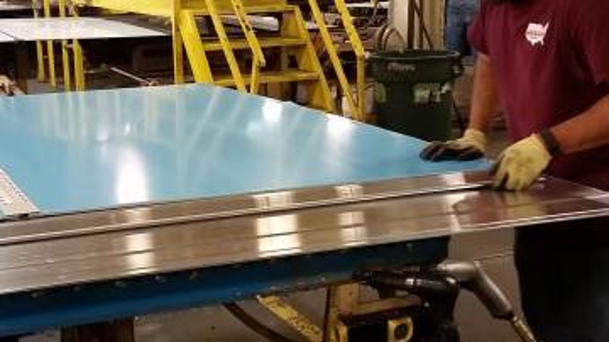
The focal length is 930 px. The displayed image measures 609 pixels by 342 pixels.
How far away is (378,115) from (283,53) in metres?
0.81

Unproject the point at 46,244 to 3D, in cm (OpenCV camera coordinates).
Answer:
(-51, 15, 181)

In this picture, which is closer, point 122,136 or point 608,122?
point 608,122

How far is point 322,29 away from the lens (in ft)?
20.9

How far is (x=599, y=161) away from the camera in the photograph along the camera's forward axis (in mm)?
2570

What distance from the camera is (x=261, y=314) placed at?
463 cm

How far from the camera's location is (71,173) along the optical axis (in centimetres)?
237

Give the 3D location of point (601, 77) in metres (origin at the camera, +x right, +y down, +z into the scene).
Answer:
(0.73, -0.23, 2.37)

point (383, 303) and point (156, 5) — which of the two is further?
point (156, 5)

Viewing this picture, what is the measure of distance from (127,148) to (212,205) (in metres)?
0.72

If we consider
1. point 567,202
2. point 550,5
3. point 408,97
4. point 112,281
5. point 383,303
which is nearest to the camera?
point 112,281

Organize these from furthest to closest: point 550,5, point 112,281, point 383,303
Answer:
1. point 383,303
2. point 550,5
3. point 112,281

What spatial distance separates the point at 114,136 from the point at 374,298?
71.4 inches

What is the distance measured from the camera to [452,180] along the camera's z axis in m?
2.30

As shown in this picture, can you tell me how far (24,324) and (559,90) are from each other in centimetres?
156

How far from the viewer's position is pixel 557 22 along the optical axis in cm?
248

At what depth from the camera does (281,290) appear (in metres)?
1.89

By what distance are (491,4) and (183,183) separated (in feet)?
3.56

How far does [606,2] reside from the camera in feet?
7.82

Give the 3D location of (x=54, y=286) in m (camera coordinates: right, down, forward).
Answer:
(-0.44, 0.20, 1.60)

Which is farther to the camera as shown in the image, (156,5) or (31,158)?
(156,5)

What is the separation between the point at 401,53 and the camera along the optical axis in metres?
6.45

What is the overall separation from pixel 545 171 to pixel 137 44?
5104 mm
